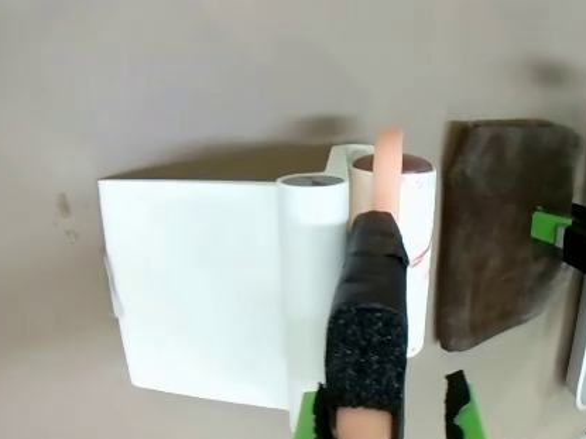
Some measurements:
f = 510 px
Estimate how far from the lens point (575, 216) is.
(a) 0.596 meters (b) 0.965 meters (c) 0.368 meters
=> c
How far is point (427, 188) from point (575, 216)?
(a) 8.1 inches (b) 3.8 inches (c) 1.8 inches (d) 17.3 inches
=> a
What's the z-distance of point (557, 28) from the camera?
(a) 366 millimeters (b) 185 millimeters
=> a
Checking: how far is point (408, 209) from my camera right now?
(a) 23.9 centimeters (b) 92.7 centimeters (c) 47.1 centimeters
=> a
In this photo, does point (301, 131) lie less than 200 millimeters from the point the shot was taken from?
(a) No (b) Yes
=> a
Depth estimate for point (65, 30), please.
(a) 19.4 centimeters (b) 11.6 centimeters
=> a
